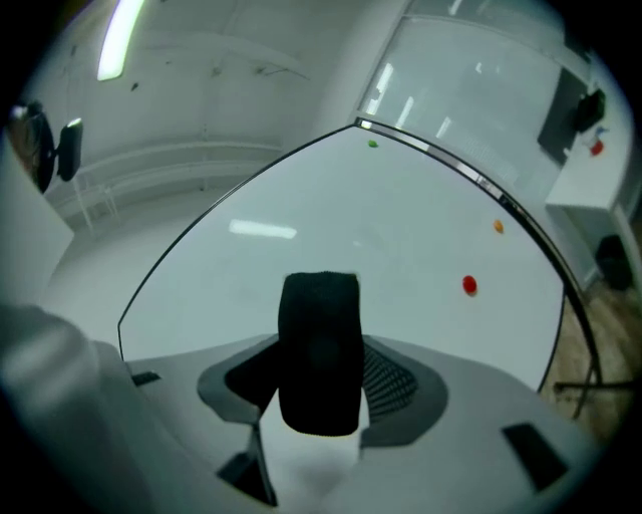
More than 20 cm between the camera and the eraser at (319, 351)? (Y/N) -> N
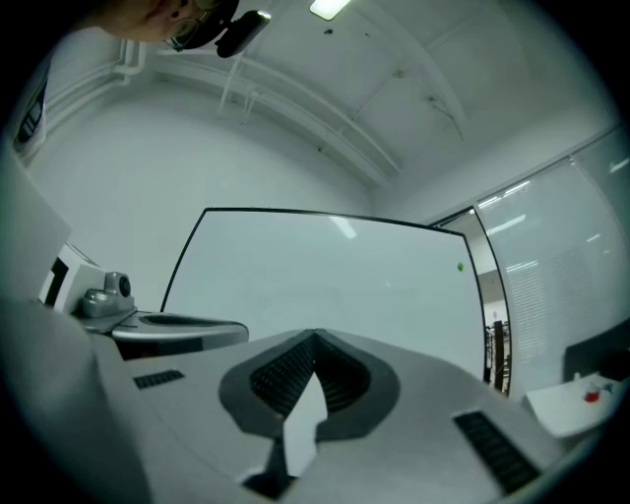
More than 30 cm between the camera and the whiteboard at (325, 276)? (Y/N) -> Y
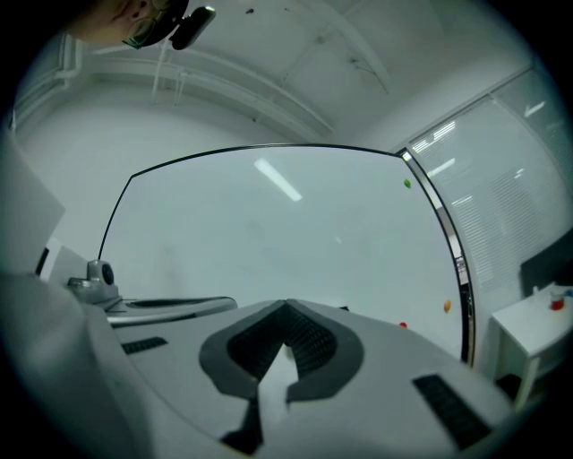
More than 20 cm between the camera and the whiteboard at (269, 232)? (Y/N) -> Y
